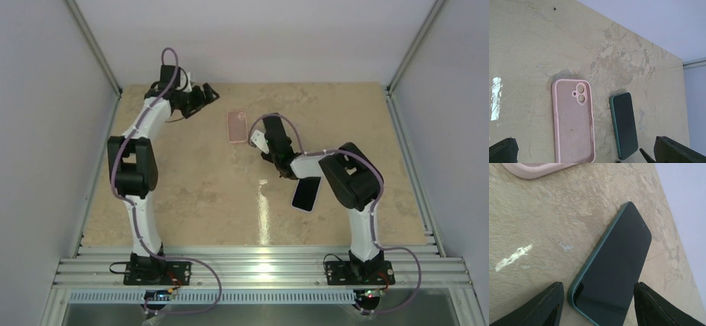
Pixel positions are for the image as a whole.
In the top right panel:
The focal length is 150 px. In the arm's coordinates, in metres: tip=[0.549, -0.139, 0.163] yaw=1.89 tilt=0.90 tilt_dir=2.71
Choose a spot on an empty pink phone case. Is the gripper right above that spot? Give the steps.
Empty pink phone case: pixel (574, 125)
Spot straight below the gripper: (517, 131)
Gap right in the picture: about 0.096 m
Gap up in the picture: about 0.004 m
Picture right, in the arm's axes = (cos(yaw), sin(yaw)) = (cos(1.89), sin(1.89)) = (-0.314, 0.949)
Picture up, in the arm's axes = (-sin(yaw), cos(yaw)) = (-0.949, -0.314)
Move = gap right * picture right + gap up * picture up = 0.096 * (-0.314, 0.949) + 0.004 * (-0.949, -0.314) = (-0.034, 0.090) m
Target = tip + move = (0.549, -0.139) + (-0.034, 0.090) = (0.515, -0.049) m
Length of the move = sqrt((-0.034)^2 + 0.090^2) = 0.096 m
Lined up (within 0.02 m)? 0.096 >= 0.02, so no
